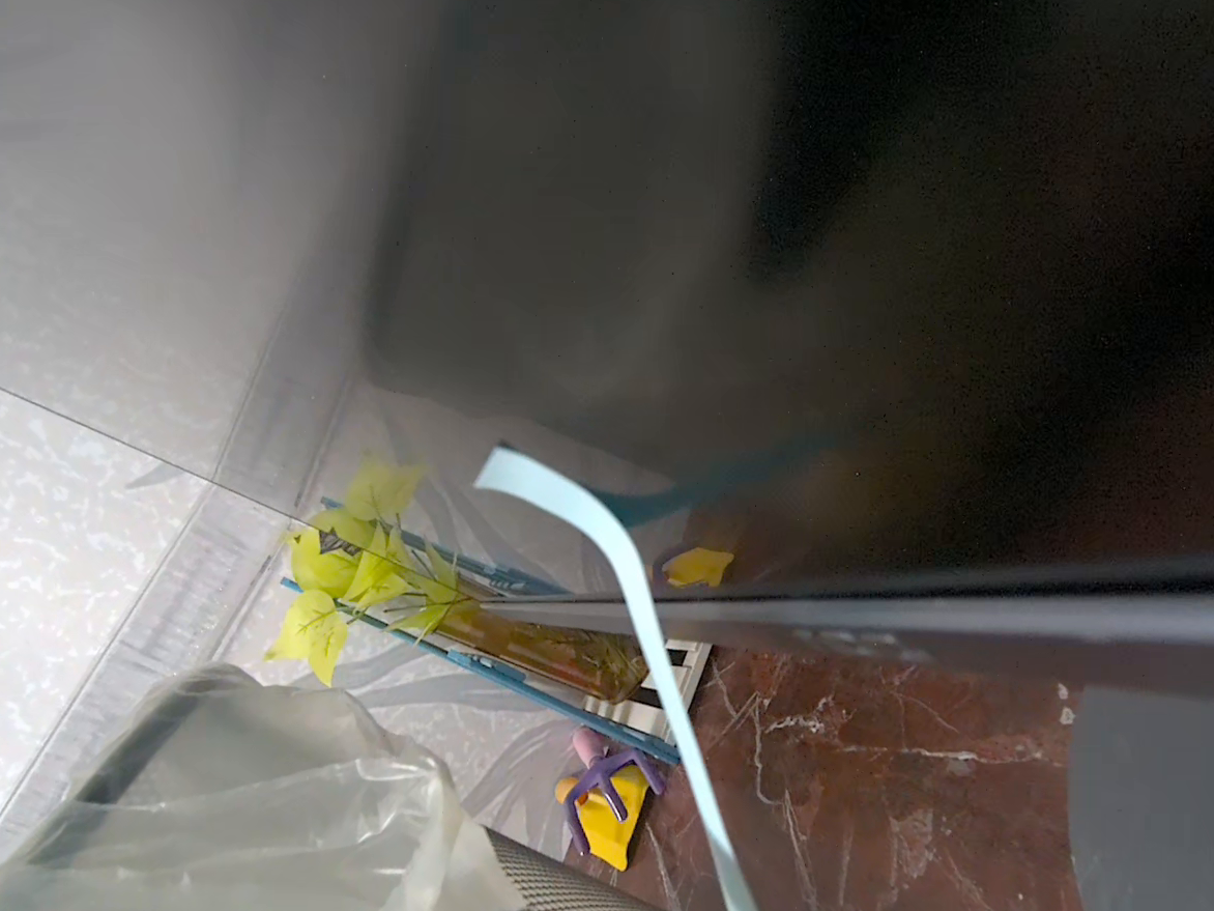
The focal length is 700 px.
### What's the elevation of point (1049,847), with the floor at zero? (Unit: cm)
0 cm.

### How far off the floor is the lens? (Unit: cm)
23 cm.

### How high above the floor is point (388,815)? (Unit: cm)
21 cm.

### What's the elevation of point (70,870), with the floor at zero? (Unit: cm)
26 cm.

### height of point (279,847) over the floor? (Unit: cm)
22 cm.

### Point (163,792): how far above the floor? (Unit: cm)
25 cm.

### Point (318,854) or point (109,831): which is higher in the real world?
Point (109,831).

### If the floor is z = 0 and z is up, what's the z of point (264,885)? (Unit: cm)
22 cm.

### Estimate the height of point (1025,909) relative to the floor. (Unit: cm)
0 cm.

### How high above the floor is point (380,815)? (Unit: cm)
21 cm.

